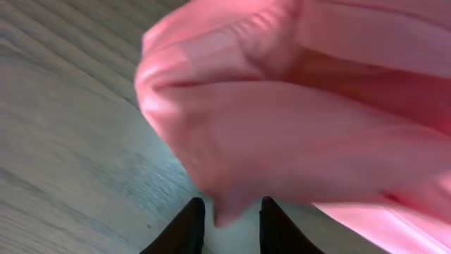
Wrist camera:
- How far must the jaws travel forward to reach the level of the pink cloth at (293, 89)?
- The pink cloth: 0.018 m.
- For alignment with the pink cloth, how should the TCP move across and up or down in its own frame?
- Just 0.027 m right and 0.046 m up.
